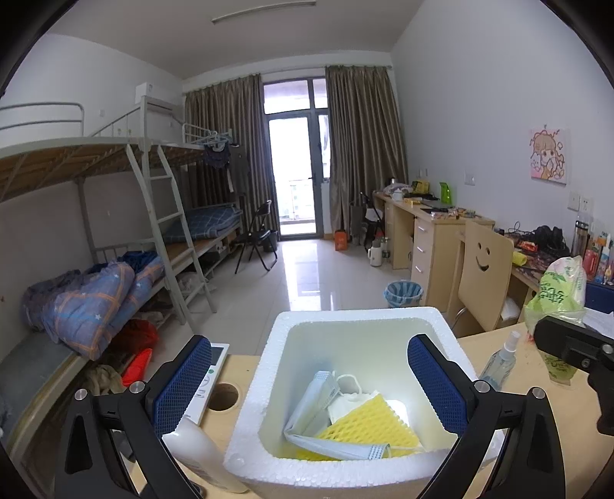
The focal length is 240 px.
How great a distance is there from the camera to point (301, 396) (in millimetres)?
206

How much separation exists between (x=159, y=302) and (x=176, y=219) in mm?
1383

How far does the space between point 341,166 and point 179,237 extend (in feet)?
7.481

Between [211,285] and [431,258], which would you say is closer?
[431,258]

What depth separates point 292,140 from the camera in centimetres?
327.3

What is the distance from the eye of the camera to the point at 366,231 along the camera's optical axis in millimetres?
2980

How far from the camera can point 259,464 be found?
8.6cm

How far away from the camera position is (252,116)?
3019mm

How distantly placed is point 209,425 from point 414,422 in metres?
0.267

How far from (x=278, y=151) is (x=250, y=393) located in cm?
357.5

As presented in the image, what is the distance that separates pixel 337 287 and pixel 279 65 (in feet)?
10.853

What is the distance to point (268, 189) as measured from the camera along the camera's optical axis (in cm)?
334.6

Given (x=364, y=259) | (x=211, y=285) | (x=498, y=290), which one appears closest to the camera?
(x=498, y=290)

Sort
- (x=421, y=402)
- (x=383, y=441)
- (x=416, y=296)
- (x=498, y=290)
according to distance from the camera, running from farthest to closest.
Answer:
(x=416, y=296) > (x=498, y=290) > (x=421, y=402) > (x=383, y=441)

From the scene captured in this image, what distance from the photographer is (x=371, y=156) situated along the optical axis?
10.122ft

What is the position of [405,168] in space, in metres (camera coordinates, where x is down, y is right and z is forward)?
(-1.180, 1.400, 3.046)

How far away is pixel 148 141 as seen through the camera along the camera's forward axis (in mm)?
1279

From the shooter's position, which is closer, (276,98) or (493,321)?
(493,321)

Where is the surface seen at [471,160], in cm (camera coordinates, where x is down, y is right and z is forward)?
(-75.8, 133.1, 149.4)

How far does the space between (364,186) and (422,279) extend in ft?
6.434

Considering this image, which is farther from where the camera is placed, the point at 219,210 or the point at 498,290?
the point at 219,210

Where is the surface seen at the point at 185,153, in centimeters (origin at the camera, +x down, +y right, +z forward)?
(-105.3, -130.1, 216.8)

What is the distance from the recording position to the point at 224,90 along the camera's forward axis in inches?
112.97
